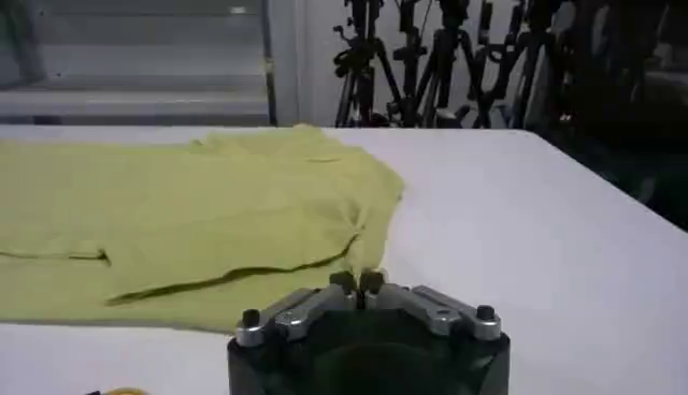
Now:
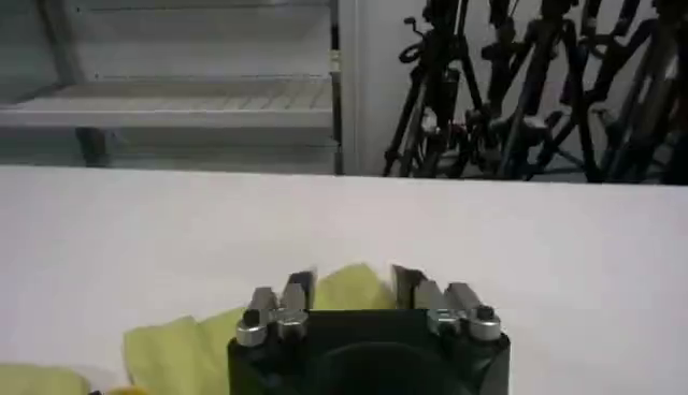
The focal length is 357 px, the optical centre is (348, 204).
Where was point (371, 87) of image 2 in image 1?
[314, 87]
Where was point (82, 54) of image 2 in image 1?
[44, 54]
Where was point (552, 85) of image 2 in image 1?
[456, 83]
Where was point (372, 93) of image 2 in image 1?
[316, 93]
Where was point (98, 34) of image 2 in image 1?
[60, 36]
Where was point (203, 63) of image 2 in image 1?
[161, 64]
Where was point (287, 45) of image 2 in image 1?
[237, 49]
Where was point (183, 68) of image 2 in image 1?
[142, 68]
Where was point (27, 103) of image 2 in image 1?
out of view
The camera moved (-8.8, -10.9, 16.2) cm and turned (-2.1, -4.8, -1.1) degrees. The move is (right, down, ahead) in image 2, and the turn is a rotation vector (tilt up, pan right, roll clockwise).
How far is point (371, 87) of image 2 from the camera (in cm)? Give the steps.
Match in image 1: (314, 87)
Lens distortion: small
Corrected for the turn = (314, 87) rotated by (2.1, 4.8, 1.1) degrees = (346, 72)
Parallax in x = 346 - 371 = -25 px
Pixels from centre = 346 - 348 = -2 px
Depth = (focal length * move right - pixels from centre * move ahead) / parallax = (357 * (-8.8) - (-2) * 16.2) / (-25) = (-3141.6 - (-32.4)) / (-25) = -3109.2 / (-25) = 124.4 cm
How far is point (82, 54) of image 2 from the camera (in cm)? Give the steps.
Match in image 1: (44, 54)
Lens distortion: small
Corrected for the turn = (44, 54) rotated by (2.1, 4.8, 1.1) degrees = (91, 43)
Parallax in y = 43 - 54 = -11 px
Pixels from centre = 43 - 204 = -161 px
Depth = (focal length * move down - pixels from centre * move ahead) / parallax = (357 * (-10.9) - (-161) * 16.2) / (-11) = (-3891.3 - (-2608.2)) / (-11) = -1283.1 / (-11) = 116.6 cm
